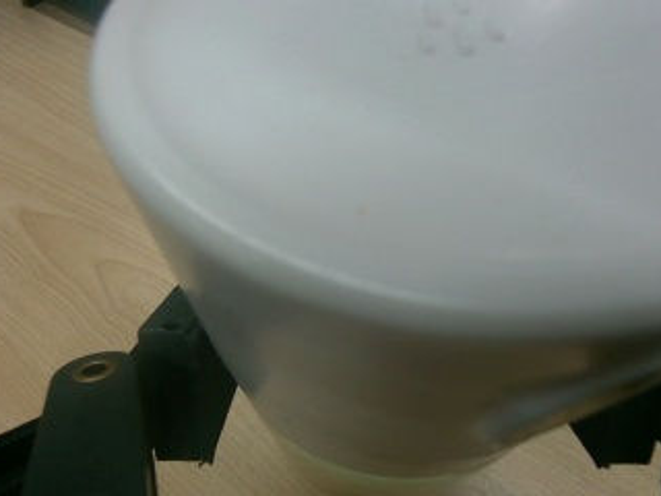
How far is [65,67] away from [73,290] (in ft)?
0.568

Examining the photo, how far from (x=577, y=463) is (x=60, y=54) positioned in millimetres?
345

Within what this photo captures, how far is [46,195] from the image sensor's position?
215 mm

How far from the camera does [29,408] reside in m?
0.154

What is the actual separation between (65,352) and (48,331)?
0.043ft

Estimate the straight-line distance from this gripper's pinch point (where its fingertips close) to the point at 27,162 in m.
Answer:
0.210

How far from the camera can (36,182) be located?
221 mm

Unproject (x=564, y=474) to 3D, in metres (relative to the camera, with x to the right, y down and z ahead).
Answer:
(0.068, 0.066, 0.127)

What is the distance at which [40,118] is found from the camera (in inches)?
9.90

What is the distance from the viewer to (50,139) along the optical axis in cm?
24.1

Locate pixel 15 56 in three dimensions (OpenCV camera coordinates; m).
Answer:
(-0.200, -0.121, 0.289)

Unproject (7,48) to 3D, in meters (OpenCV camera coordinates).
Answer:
(-0.209, -0.129, 0.294)

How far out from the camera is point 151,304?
0.175 meters

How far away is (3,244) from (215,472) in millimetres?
142

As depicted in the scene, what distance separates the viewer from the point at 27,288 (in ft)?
0.602

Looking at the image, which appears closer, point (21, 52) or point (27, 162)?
point (27, 162)

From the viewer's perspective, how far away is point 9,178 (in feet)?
0.737

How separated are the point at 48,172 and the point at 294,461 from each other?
0.622 ft

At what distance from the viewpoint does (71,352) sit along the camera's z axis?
16.5 centimetres

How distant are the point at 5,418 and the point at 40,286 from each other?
0.053 meters

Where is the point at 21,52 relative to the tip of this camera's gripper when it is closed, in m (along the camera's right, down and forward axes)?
(-0.210, -0.132, 0.180)
